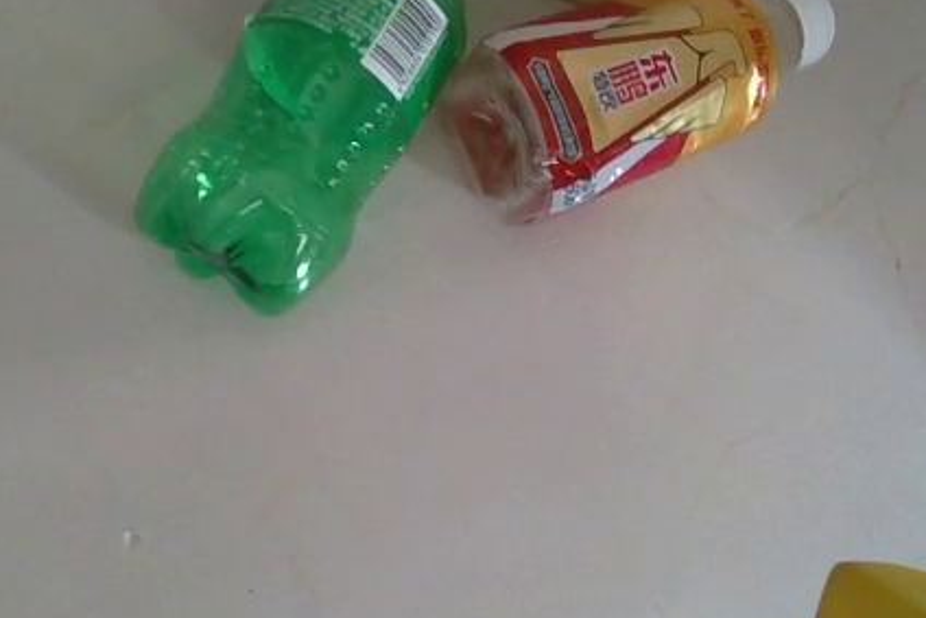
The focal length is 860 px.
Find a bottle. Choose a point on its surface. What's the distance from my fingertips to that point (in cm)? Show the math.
Where the fingertips would meet: pixel (382, 611), depth ≈ 9.4 cm
Bottle: pixel (335, 75), depth ≈ 23.9 cm
Forward = object depth - fingertip depth = 23.9 - 9.4 = 14.5 cm
Right of the fingertips ≈ -1.1 cm
Down from the fingertips ≈ -9.5 cm
Straight-line distance = sqrt(forward^2 + right^2 + down^2) = sqrt(14.5^2 + (-1.1)^2 + (-9.5)^2) = 17.4 cm
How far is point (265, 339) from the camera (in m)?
0.28
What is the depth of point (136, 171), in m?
0.28
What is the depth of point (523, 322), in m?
0.30
